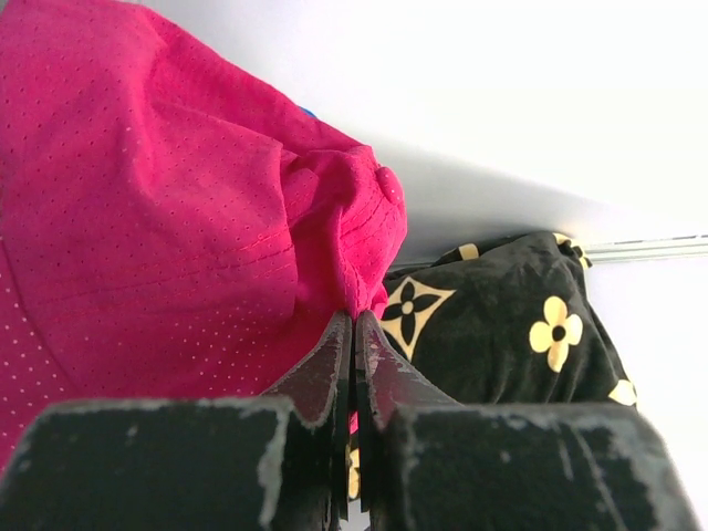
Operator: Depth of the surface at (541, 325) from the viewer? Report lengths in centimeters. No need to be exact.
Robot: 68 cm
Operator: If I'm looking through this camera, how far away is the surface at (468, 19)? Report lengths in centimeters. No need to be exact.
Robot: 48 cm
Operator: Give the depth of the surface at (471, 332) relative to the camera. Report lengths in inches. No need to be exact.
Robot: 27 in
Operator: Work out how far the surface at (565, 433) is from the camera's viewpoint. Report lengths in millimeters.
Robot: 32 mm
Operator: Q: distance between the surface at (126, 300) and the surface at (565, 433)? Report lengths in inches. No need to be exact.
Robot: 7 in
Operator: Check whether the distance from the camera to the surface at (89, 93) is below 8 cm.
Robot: no
